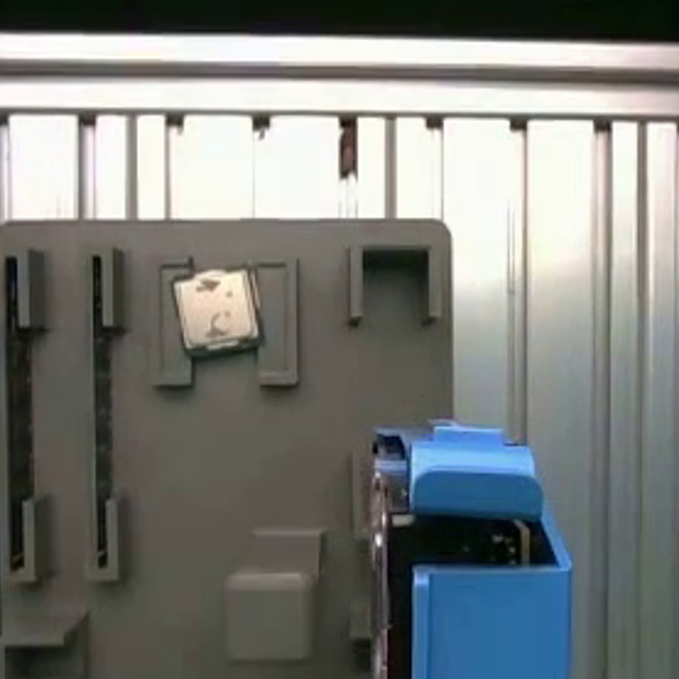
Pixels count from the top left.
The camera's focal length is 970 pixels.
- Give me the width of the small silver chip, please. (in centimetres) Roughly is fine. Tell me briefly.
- In reality, the small silver chip is 3cm wide.
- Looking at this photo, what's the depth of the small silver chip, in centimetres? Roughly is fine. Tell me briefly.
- The z-distance from the camera to the small silver chip is 43cm.
